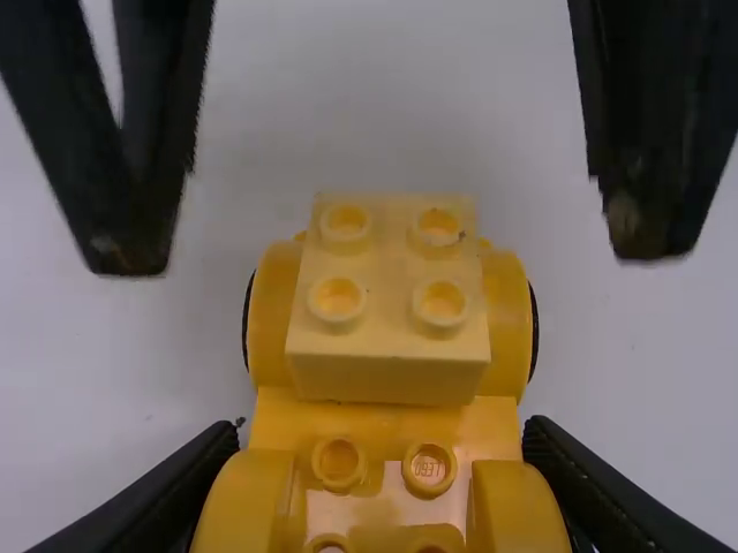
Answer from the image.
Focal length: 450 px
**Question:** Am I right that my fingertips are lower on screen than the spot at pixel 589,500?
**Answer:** no

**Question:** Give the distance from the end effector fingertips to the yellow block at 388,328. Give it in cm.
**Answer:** 3.4 centimetres

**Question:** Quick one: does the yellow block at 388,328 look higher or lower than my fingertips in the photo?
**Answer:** higher

